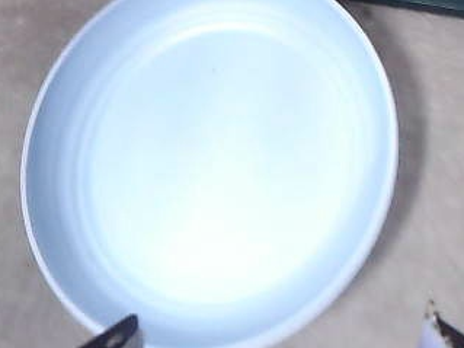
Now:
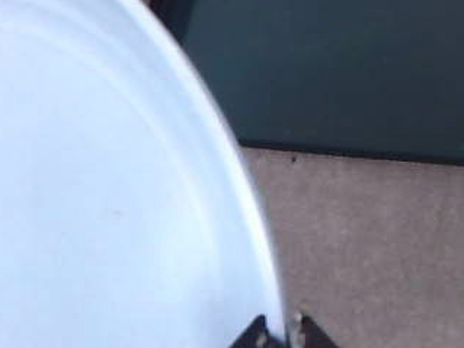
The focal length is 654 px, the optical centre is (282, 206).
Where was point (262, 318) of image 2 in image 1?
on the gripper
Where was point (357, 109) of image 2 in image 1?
out of view
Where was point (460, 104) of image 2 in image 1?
out of view
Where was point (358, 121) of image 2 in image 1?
out of view
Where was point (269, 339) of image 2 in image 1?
on the gripper
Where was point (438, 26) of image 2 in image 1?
out of view
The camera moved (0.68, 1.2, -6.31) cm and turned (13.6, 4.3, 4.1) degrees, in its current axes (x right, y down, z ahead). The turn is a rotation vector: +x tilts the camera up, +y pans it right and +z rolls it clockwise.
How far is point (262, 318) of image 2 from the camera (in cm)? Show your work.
Same point in image 1: it moves with the camera, so can't triangulate
Estimated depth ≈ 12.6 cm
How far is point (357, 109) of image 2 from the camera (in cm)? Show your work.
Same point in image 1: out of view, so can't triangulate
Estimated depth ≈ 41.3 cm
